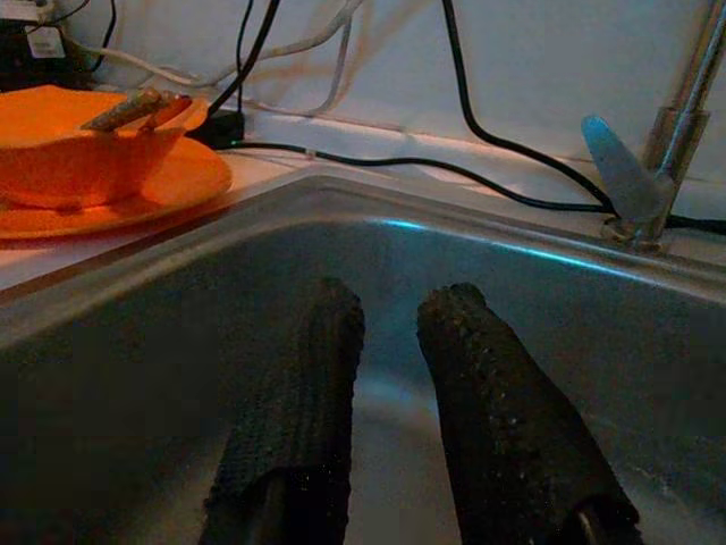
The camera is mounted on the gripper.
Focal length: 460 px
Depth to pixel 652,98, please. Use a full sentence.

From the lens, pixel 652,98 is about 315 mm away.

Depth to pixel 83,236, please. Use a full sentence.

From the lens, pixel 83,236 is about 275 mm away.

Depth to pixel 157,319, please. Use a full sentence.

From the lens, pixel 157,319 is about 256 mm away.

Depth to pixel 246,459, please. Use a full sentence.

From the lens, pixel 246,459 is about 59 mm away.

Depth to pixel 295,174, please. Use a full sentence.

From the lens, pixel 295,174 is about 420 mm away.

